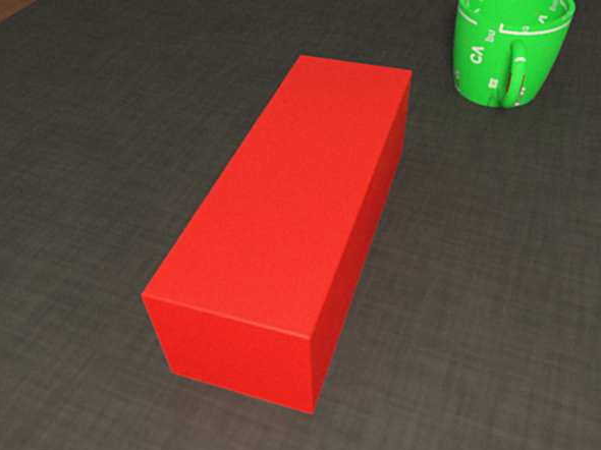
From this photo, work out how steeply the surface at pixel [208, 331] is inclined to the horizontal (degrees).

90

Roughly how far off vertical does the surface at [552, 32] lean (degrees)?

1

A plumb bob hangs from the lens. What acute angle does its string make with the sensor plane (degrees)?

45

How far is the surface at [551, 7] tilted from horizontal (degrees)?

89

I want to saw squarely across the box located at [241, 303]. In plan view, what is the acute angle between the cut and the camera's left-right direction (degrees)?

21

